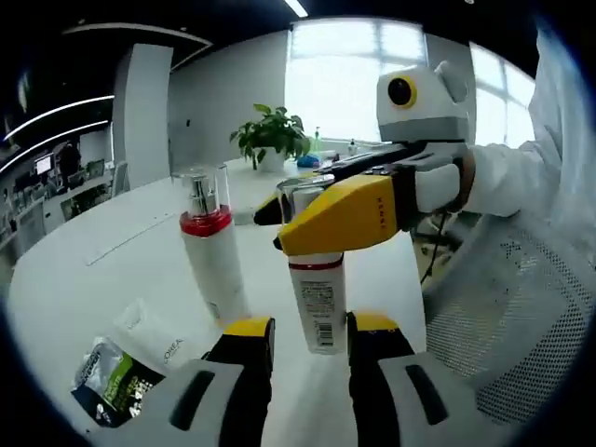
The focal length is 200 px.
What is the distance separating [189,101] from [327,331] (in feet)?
12.366

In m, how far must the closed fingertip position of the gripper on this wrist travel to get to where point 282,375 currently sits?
0.092

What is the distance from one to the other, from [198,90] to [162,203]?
3.101 metres

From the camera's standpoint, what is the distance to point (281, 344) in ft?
0.579

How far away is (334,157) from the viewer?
136.6cm

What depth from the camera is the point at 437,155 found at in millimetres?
89

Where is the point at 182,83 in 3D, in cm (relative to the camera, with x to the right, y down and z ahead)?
(-217.0, -256.5, 240.9)

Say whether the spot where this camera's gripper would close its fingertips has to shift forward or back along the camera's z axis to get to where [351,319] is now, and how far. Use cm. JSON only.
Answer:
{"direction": "back", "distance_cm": 3.1}

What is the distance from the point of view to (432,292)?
22.2 centimetres

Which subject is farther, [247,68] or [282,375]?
[247,68]

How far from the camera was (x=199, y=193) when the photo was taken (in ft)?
0.429

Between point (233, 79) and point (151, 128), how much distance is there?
4.518ft

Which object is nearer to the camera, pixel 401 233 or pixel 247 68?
pixel 401 233

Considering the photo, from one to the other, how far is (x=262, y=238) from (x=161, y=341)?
0.260m

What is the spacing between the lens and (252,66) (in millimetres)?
2071

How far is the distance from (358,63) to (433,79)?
99.88 inches

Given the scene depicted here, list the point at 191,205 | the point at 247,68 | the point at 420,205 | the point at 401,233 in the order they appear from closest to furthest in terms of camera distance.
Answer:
the point at 420,205, the point at 191,205, the point at 401,233, the point at 247,68

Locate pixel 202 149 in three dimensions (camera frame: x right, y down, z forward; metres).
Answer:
(-1.618, -1.216, 2.757)

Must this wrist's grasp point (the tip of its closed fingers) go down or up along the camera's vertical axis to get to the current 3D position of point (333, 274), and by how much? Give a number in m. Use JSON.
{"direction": "up", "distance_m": 0.027}

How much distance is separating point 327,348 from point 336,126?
2.432m

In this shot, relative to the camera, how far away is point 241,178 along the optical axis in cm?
83.3

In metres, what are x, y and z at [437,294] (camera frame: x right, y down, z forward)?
(0.182, 0.095, 0.210)

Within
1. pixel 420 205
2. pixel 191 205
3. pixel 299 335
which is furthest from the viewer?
pixel 299 335

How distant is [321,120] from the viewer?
217.3 centimetres

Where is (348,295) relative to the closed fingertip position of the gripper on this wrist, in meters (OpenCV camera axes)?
(0.063, 0.043, 0.119)

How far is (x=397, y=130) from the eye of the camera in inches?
5.30

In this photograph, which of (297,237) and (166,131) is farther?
(166,131)
